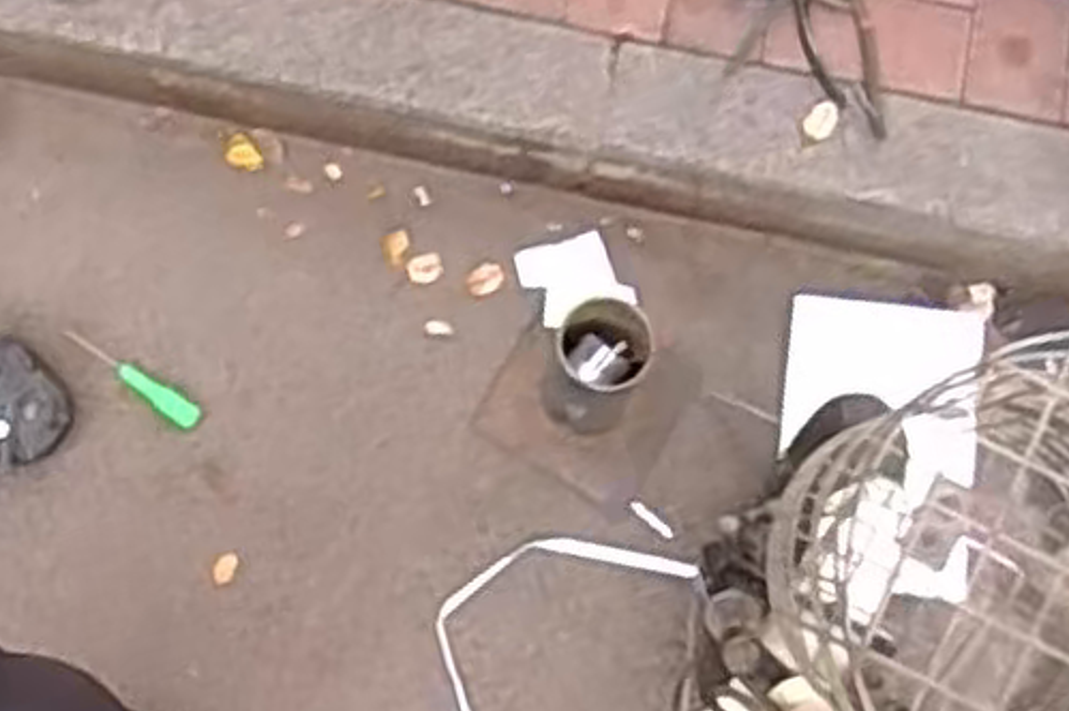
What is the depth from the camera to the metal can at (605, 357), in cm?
138.7
